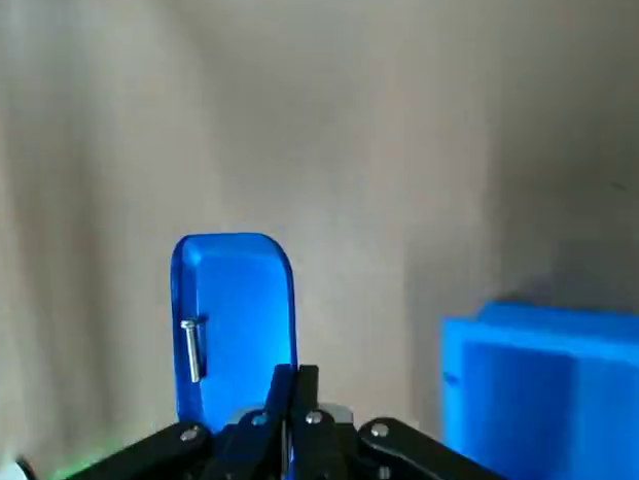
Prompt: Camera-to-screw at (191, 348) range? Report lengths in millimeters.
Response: About 172 millimetres.

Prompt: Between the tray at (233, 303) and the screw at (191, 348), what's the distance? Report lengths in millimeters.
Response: About 27 millimetres.

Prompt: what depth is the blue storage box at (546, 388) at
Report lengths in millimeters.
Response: About 269 millimetres.

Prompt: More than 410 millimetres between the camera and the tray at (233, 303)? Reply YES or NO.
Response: NO.

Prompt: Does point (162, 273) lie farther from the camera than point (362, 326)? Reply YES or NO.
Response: YES.

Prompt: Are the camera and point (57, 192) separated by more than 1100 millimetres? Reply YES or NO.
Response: NO.

